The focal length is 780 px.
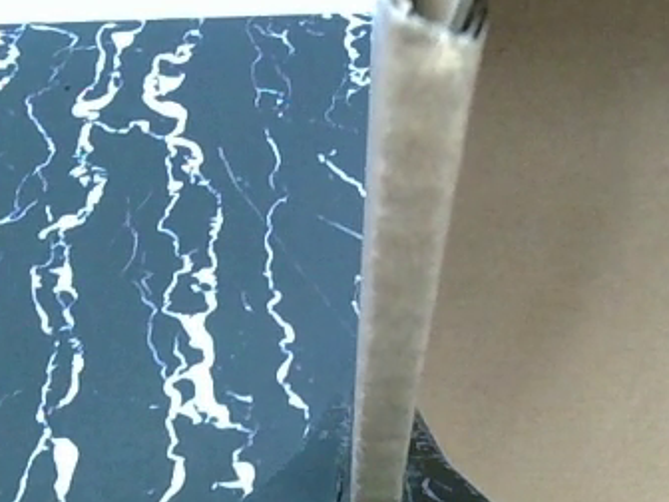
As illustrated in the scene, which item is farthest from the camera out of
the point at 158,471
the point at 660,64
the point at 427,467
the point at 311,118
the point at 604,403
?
the point at 311,118

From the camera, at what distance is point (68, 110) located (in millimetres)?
467

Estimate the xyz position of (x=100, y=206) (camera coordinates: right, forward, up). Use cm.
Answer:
(-11.8, 40.6, 2.2)

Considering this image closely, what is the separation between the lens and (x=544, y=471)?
0.17m

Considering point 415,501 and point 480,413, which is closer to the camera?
point 415,501

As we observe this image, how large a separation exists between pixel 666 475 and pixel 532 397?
4.4 centimetres

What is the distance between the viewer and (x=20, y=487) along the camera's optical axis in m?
0.29

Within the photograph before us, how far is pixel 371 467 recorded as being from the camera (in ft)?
0.25

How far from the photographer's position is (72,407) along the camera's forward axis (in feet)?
1.04

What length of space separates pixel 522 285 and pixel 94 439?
220mm

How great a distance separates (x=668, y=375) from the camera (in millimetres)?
154

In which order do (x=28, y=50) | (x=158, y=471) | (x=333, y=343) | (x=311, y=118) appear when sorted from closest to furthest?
(x=158, y=471) < (x=333, y=343) < (x=311, y=118) < (x=28, y=50)

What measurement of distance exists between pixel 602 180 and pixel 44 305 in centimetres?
29.0

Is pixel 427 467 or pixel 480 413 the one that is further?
pixel 480 413

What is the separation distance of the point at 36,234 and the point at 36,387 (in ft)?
0.31

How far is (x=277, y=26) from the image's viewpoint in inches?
21.13

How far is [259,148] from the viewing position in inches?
17.39

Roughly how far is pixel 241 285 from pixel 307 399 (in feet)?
0.24

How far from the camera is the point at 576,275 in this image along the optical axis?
141mm

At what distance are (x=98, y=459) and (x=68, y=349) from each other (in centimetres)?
5.9

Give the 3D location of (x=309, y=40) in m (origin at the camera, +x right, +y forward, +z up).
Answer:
(-0.015, 0.525, 0.137)

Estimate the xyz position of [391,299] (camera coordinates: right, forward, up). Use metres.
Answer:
(0.005, 0.063, -0.004)

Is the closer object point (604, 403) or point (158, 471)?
point (604, 403)
